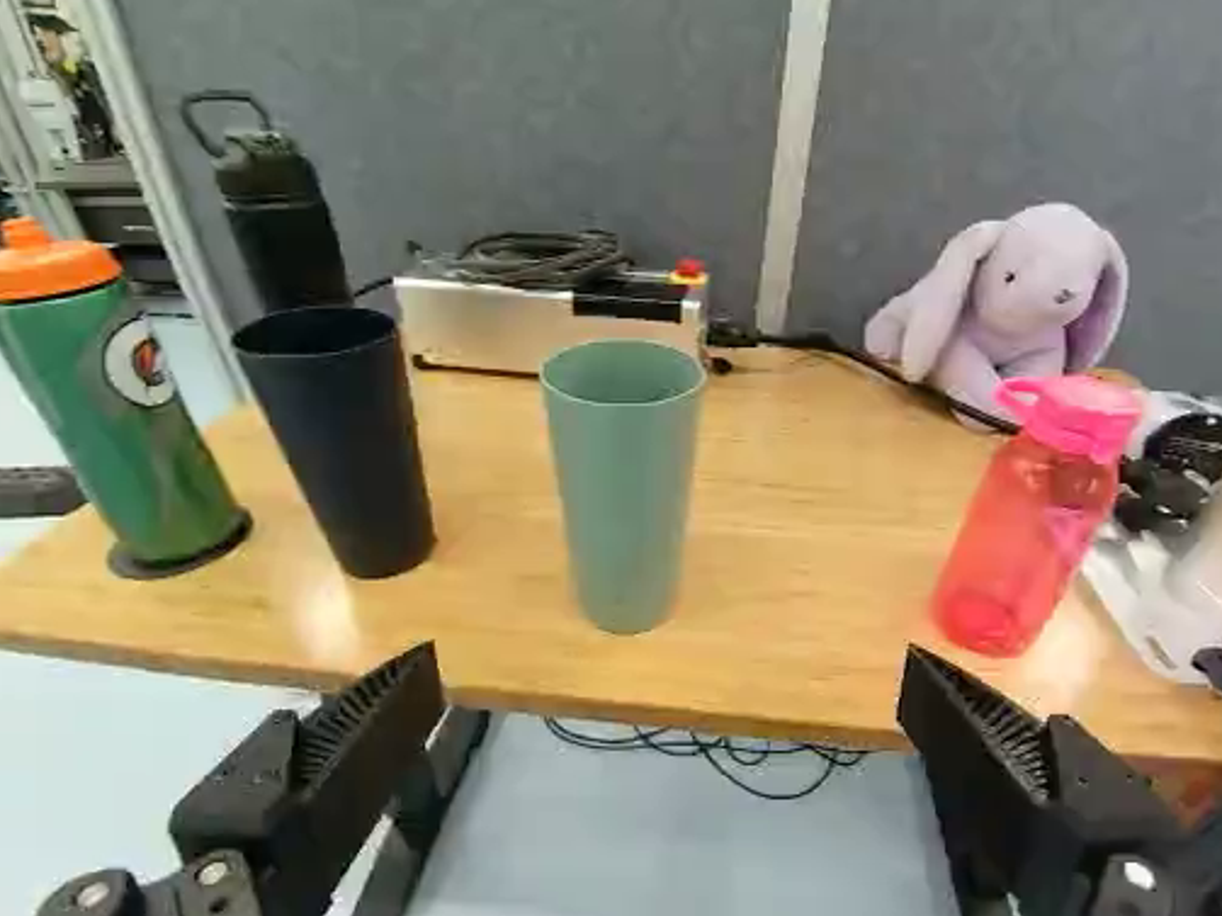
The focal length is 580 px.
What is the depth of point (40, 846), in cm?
84.8
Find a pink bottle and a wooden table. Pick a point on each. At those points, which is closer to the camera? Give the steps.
Pink bottle: at (1031, 535), depth ≈ 31.9 cm
Wooden table: at (810, 550), depth ≈ 44.9 cm
Compare the depths: 31.9 < 44.9
Answer: pink bottle
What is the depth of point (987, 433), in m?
0.609
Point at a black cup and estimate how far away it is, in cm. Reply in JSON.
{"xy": [341, 445], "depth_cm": 34.0}
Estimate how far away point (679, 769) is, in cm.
101.0
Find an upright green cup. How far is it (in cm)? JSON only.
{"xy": [623, 489], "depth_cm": 30.2}
